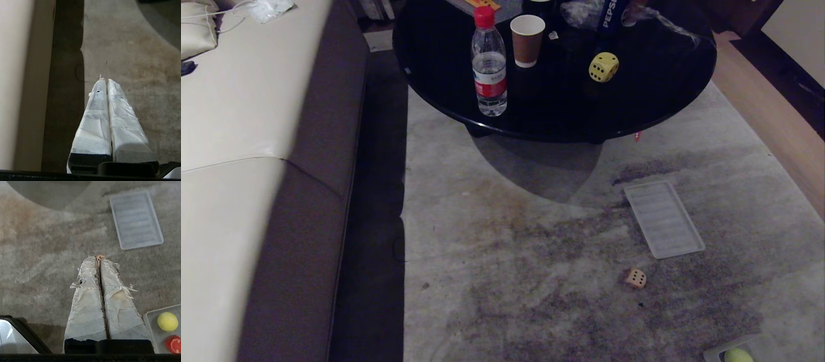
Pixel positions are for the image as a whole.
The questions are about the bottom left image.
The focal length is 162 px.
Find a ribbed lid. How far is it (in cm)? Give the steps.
Pixel: (136, 220)
Opposite edges: (115, 224), (156, 215)
Span in pixels = sqrt((156 - 115)^2 + (224 - 215)^2) = 42 px
Real span: about 18.4 cm
Depth = focal length * real span / span in pixels = 162 * 18.4 / 42 = 71.0 cm
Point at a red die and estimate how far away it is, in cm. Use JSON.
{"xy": [175, 344], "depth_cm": 53.0}
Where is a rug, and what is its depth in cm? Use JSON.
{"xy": [23, 269], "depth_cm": 68.9}
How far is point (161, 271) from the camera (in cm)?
64.7
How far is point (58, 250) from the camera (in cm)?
70.0
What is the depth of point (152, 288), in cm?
63.2
